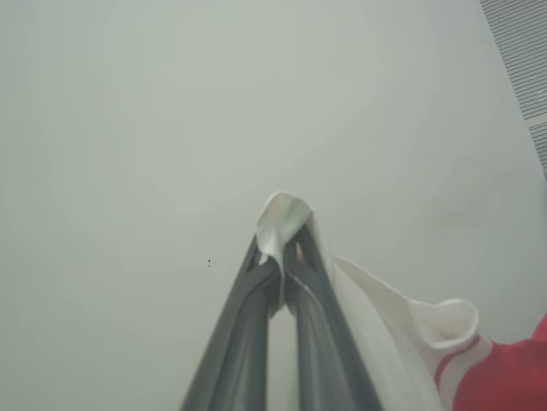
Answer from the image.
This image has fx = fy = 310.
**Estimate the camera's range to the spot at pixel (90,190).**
roughly 586 millimeters

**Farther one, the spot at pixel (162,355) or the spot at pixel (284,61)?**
the spot at pixel (284,61)

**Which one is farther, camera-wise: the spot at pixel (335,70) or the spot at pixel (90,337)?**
the spot at pixel (335,70)

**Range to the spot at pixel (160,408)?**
roughly 542 millimeters

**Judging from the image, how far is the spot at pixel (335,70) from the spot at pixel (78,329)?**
roughly 776 millimeters

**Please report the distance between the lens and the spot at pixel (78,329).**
roughly 538 millimeters

